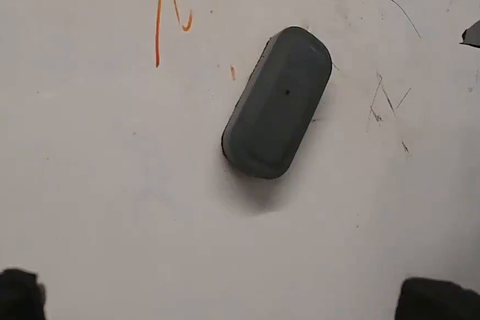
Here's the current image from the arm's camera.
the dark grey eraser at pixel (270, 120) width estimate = 6.1 centimetres
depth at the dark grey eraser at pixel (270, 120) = 41.5 centimetres
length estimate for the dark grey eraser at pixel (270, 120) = 12.7 centimetres
